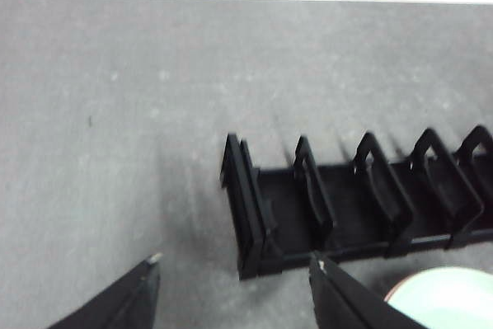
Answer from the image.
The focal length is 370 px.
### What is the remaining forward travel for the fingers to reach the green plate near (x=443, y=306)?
Around 18.9 centimetres to go.

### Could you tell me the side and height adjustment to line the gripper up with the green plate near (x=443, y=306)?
Correction is 19.9 centimetres to the right and 17.3 centimetres down.

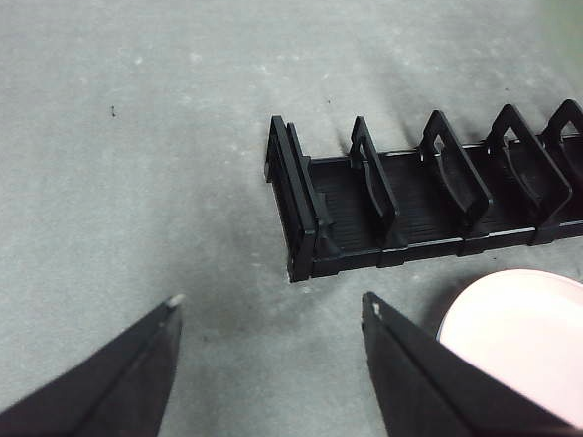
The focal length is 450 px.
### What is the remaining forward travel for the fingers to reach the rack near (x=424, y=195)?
Around 30.6 centimetres to go.

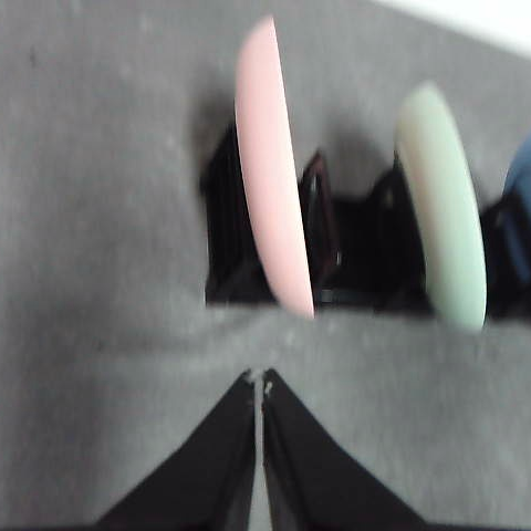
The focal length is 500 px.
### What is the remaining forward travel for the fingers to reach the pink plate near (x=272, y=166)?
Around 16.7 centimetres to go.

